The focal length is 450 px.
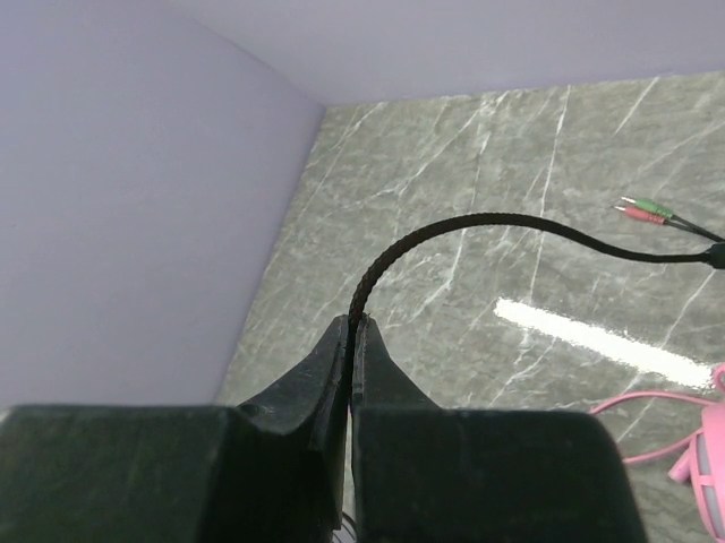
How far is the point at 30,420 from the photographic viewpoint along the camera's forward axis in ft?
0.110

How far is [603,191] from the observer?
0.444 meters

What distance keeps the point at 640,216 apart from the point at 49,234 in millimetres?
817

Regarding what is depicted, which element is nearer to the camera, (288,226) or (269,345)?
(269,345)

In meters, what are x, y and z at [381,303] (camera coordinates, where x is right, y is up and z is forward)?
(0.014, -0.049, 0.637)

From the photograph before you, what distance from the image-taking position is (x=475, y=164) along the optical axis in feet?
1.904

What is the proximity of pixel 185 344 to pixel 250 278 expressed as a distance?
0.590 feet

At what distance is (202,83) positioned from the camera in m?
0.787

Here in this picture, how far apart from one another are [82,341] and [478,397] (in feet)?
2.221

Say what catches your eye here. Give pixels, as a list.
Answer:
- cable [452, 224]

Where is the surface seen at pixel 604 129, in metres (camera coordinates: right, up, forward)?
(0.244, 0.146, 0.461)

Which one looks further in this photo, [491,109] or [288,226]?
[288,226]

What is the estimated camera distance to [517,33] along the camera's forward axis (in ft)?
1.537

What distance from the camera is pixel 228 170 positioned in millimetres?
847

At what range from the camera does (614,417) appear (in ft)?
1.249

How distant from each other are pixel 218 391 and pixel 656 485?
802 millimetres

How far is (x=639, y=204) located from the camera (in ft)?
1.361
